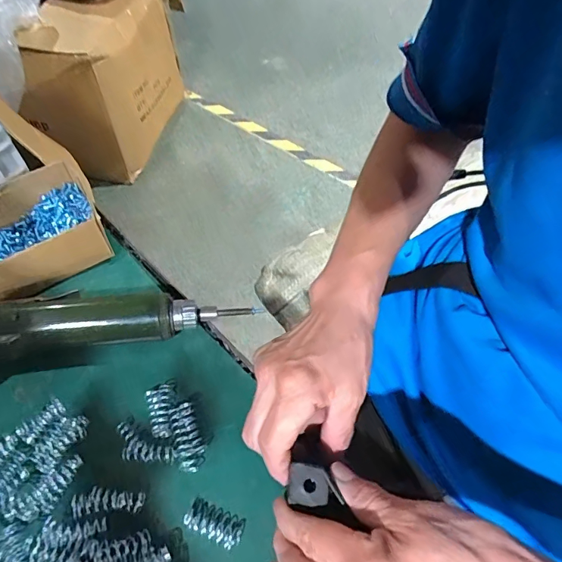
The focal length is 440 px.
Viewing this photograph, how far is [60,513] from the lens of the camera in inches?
11.38

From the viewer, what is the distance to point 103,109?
1.116 metres

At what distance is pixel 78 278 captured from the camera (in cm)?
39.0

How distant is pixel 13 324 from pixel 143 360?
4.12 inches

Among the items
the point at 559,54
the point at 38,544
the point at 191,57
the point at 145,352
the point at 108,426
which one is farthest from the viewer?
the point at 191,57

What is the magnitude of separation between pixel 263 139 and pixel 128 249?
112.7cm

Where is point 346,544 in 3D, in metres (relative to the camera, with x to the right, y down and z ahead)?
(0.032, 0.133, 0.225)

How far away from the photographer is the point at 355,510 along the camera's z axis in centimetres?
25.4

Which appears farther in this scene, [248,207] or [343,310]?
[248,207]

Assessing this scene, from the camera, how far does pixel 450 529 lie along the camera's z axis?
8.69 inches

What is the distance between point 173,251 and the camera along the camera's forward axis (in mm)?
1232

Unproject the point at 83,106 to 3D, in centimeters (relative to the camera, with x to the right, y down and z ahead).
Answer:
(-50.2, -44.4, 107.3)

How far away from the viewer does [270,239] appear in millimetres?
1286

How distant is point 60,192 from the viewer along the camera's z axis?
0.411 metres

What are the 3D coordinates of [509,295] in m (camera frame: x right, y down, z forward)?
(0.143, 0.009, 0.293)

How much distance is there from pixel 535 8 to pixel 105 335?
33.7 cm

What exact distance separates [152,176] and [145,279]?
102.6 cm

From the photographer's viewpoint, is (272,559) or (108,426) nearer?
(272,559)

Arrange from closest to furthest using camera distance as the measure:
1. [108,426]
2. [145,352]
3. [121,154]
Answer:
[108,426], [145,352], [121,154]

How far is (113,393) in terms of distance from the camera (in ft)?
1.121

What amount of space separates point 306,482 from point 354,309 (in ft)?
0.381

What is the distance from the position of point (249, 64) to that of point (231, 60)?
0.078 meters

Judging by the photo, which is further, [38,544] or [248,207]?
[248,207]
